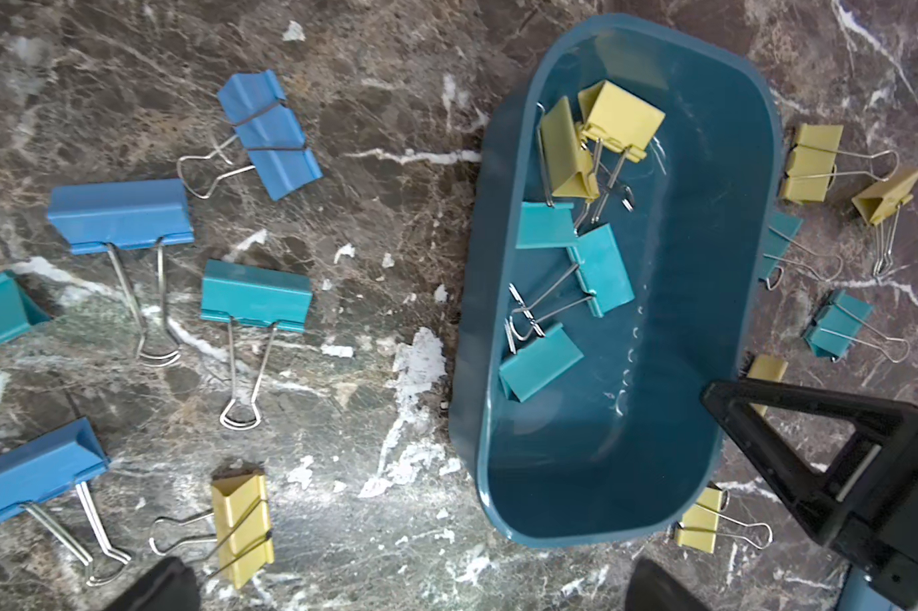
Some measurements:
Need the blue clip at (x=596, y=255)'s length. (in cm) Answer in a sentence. Taking its longest dimension, the blue clip at (x=596, y=255) measures about 4.9 cm.
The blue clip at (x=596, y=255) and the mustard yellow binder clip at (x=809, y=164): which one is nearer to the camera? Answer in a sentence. Comparing the blue clip at (x=596, y=255) and the mustard yellow binder clip at (x=809, y=164), the smaller distance from the camera belongs to the blue clip.
